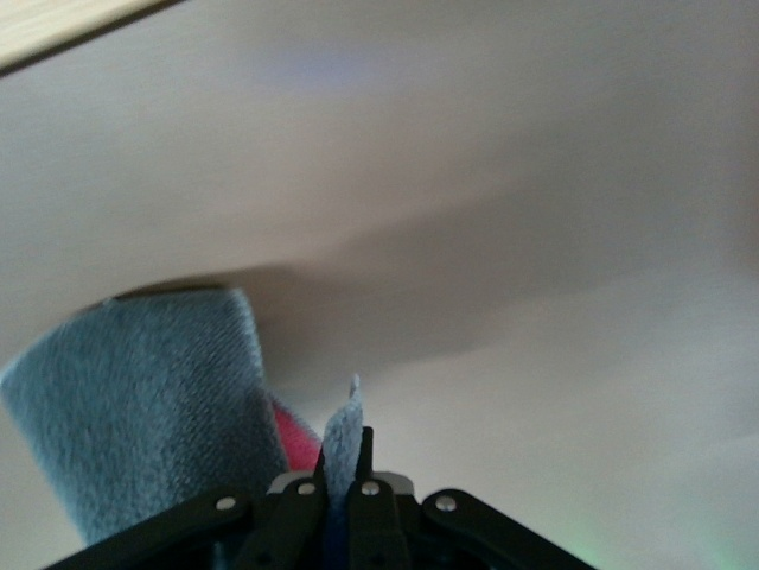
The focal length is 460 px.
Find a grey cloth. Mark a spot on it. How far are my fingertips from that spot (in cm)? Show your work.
Where the fingertips would meet: at (352, 454), depth ~ 16.4 cm
Grey cloth: at (140, 404), depth ~ 17.1 cm
Ahead = object depth - fingertip depth = 17.1 - 16.4 = 0.7 cm
Right of the fingertips ~ -8.0 cm
Down from the fingertips ~ -1.6 cm
Straight-line distance = sqrt(ahead**2 + right**2 + down**2) = sqrt(0.7**2 + (-8.0)**2 + (-1.6)**2) = 8.2 cm
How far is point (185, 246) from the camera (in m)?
0.189
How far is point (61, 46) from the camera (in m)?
0.144
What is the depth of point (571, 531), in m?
0.353
